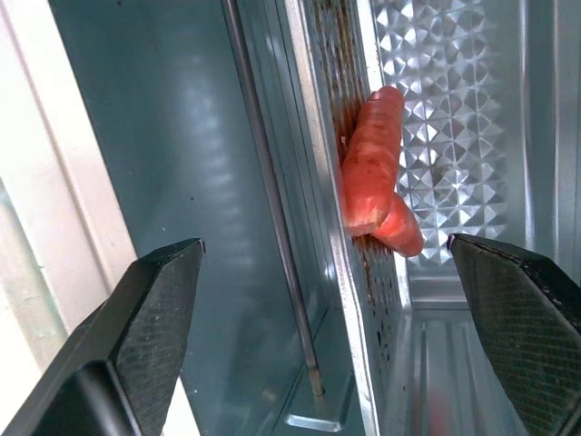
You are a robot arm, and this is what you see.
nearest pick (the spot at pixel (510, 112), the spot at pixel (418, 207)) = the spot at pixel (510, 112)
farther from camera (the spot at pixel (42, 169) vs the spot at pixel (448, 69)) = the spot at pixel (448, 69)
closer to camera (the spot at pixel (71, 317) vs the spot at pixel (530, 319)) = the spot at pixel (530, 319)
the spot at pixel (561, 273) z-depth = 70 mm
